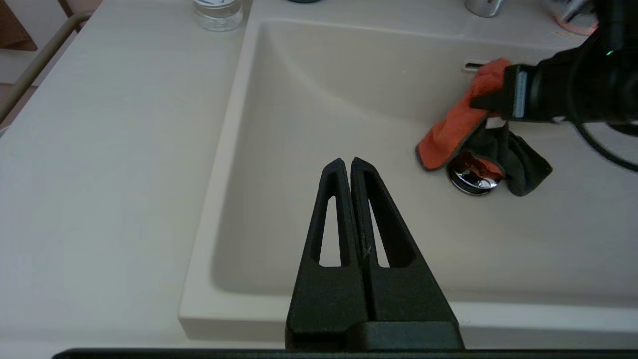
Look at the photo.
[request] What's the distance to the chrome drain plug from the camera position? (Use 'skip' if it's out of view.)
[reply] Depth: 41.8cm.
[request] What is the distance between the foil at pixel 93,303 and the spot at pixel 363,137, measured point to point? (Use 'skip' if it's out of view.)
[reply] skip
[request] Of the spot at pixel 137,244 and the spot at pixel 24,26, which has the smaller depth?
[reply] The closer one is the spot at pixel 137,244.
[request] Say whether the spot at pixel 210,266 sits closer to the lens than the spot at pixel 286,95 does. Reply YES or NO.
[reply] YES
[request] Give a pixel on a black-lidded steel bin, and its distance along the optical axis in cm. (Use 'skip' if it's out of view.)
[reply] skip
